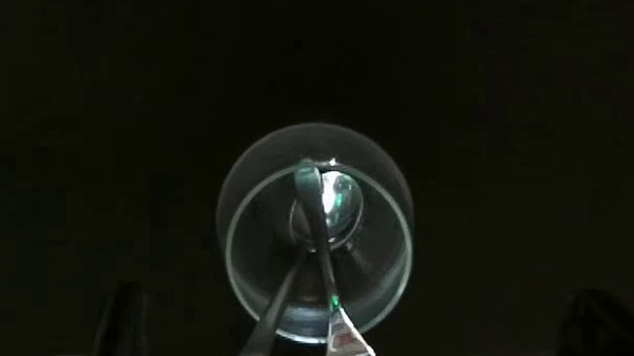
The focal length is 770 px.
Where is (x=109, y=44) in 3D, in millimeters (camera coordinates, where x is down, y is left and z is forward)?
(-68, 106, 388)

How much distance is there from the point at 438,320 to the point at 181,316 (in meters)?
0.135

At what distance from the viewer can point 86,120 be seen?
392 mm

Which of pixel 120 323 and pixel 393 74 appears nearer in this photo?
pixel 120 323

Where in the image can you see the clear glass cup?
[229,256]

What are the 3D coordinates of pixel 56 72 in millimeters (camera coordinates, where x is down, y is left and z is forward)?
(-55, 135, 389)

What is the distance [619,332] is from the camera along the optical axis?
145 mm

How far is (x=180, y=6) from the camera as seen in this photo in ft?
1.268

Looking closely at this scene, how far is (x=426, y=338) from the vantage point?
0.409 metres

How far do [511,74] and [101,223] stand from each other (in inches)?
8.62

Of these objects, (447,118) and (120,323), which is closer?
(120,323)

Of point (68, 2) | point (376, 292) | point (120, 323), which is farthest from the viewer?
point (68, 2)

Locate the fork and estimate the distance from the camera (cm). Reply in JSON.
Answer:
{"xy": [349, 351], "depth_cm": 29.8}

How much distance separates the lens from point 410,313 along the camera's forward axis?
0.407 m

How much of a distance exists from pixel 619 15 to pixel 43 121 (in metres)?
0.286

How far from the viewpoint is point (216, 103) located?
0.393 m

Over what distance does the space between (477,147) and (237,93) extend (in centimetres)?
12.2

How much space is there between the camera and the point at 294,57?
0.391 metres

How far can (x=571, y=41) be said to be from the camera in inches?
15.46
